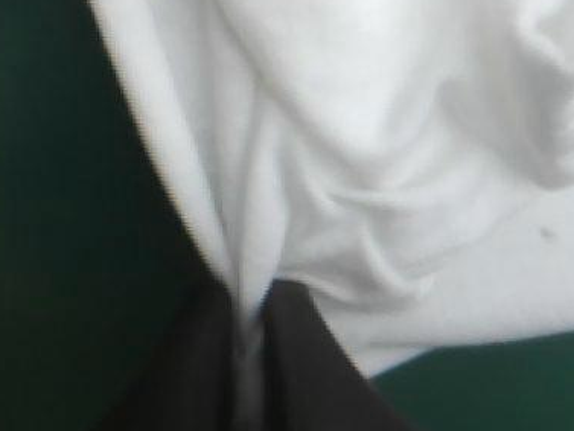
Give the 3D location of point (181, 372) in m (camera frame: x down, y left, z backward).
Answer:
(0.018, 0.012, -0.090)

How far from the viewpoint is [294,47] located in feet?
0.359

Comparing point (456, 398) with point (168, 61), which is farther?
point (456, 398)

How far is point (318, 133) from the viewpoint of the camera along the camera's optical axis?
11.3cm

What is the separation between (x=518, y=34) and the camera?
115mm

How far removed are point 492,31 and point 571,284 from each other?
0.046m

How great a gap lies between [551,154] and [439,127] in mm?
19

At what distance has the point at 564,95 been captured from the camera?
11.8 cm

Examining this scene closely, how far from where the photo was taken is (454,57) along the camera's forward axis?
117 mm

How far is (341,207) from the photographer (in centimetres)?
11.6

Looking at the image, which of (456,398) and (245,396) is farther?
(456,398)

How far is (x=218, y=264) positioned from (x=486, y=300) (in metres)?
0.047

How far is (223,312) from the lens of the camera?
105mm

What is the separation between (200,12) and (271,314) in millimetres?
45

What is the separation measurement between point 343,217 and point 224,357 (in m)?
0.032

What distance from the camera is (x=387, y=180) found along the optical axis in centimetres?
11.8

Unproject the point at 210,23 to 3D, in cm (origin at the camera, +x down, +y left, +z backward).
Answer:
(-2.9, 1.1, -11.0)

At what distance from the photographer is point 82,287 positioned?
13.4 cm

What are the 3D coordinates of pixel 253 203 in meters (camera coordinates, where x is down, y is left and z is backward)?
(-0.002, 0.005, -0.113)
